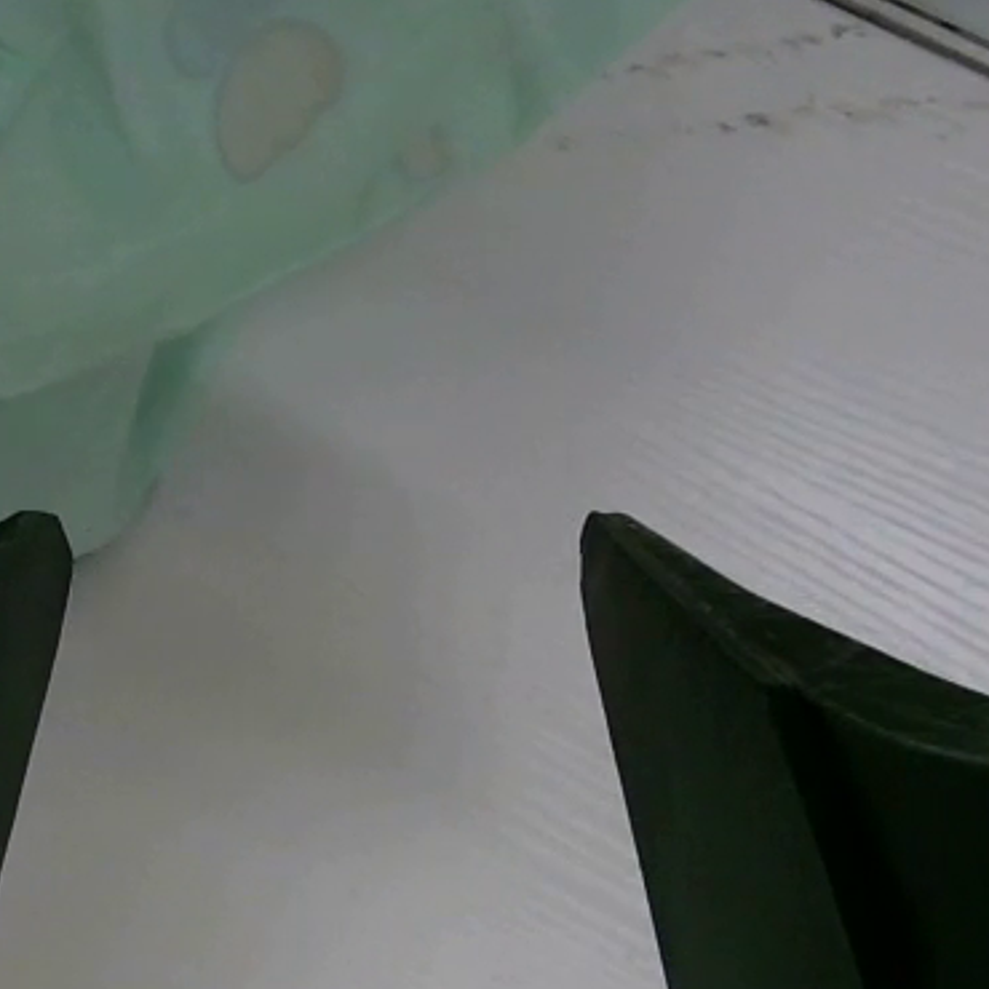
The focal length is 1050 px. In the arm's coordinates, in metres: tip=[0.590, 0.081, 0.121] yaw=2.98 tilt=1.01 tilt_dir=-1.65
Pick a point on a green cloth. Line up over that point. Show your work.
Green cloth: pixel (239, 4)
Going straight down, the gripper lands at: (382, 536)
Gap right in the image ≈ -0.018 m
Gap up in the image ≈ 0.094 m
Image right, in the arm's axes = (cos(yaw), sin(yaw)) = (cos(2.98), sin(2.98)) = (-0.987, 0.161)
Image up, in the arm's axes = (-sin(yaw), cos(yaw)) = (-0.161, -0.987)
Move = gap right · image right + gap up · image up = -0.018 · (-0.987, 0.161) + 0.094 · (-0.161, -0.987) = (0.003, -0.096) m
New position = tip + move = (0.590, 0.081) + (0.003, -0.096) = (0.593, -0.015) m
Length of the move = √(0.003² + (-0.096)²) = 0.096 m
Lined up before the move (within 0.02 m)? 0.096 ≥ 0.02, so no
